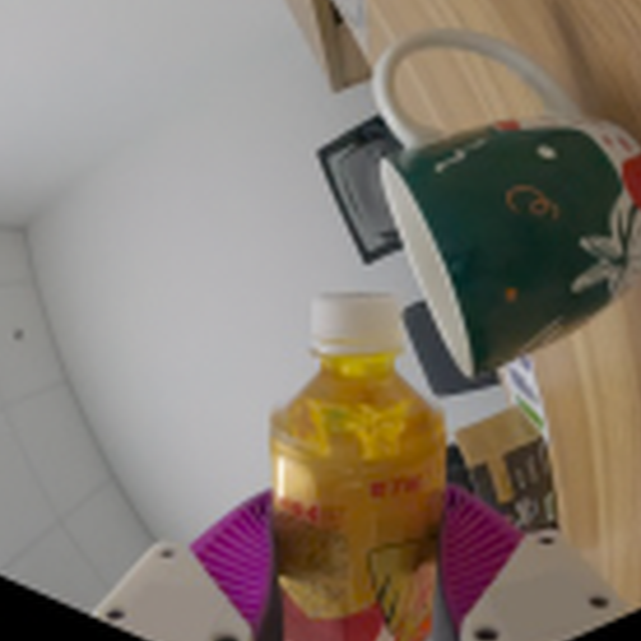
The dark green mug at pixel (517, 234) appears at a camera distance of 0.098m.
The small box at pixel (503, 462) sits 0.406m from the camera.
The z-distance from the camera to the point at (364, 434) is 0.103m.
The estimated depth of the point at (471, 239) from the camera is 0.099m.
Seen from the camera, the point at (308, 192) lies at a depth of 1.550m.
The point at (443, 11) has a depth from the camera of 0.208m.
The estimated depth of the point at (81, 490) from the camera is 1.627m.
